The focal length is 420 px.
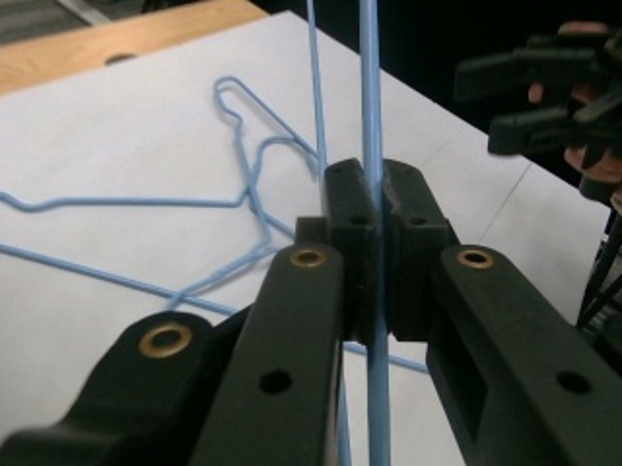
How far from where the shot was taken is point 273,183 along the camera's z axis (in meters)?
0.380

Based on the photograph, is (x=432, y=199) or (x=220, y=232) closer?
(x=432, y=199)

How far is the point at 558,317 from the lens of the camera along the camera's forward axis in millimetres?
61

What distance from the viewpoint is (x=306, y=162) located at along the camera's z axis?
40.9cm

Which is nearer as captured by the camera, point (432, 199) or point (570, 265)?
point (432, 199)

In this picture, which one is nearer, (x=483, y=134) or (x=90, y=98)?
(x=90, y=98)

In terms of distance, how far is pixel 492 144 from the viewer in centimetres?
22.4

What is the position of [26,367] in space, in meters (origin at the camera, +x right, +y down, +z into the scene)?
(-0.158, 0.075, 0.245)

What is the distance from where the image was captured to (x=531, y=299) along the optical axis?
0.216 feet

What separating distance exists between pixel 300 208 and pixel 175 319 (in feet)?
0.991

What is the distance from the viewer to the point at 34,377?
9.56 inches

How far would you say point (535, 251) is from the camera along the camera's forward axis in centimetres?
40.1

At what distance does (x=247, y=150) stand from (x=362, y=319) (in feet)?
1.086

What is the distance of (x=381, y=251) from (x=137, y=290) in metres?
0.234

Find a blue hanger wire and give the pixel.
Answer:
[372, 117]

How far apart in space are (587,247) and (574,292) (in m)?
0.074

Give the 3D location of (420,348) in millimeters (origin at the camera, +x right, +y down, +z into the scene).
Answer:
(81, 85, 306)

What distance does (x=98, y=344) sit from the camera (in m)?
0.262
